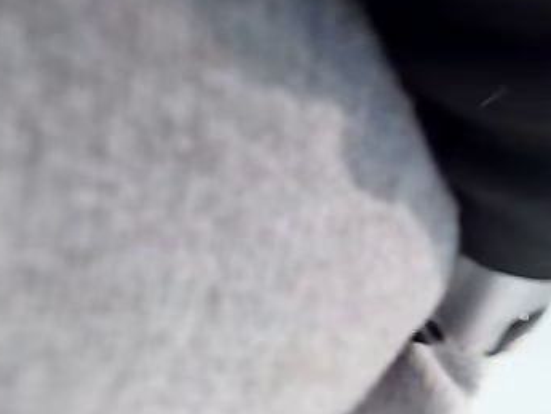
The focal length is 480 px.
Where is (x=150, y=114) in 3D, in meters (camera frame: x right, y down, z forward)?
(-0.014, -0.011, 0.057)

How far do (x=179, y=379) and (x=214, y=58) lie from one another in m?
0.039

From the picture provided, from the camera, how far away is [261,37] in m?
0.045

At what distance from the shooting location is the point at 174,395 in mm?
61

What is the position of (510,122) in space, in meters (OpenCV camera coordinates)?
(0.026, -0.009, 0.053)

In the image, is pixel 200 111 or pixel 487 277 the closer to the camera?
pixel 200 111

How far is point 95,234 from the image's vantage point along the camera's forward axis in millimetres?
54

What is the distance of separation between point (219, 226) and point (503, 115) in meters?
0.034

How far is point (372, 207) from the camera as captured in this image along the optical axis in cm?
5.3

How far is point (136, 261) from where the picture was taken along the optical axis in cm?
5.4

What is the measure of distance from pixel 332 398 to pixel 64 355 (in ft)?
0.107

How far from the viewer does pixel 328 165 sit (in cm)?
5.0

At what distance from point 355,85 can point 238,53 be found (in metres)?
0.013

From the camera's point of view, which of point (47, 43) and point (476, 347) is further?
point (476, 347)

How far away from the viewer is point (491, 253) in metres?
0.071

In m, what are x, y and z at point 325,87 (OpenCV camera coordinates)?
(0.005, -0.012, 0.048)

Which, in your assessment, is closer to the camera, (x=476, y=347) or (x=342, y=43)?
(x=342, y=43)

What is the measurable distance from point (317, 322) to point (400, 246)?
0.046ft

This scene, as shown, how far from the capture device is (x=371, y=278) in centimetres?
5.5

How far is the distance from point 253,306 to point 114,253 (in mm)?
18

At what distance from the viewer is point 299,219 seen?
0.158 feet
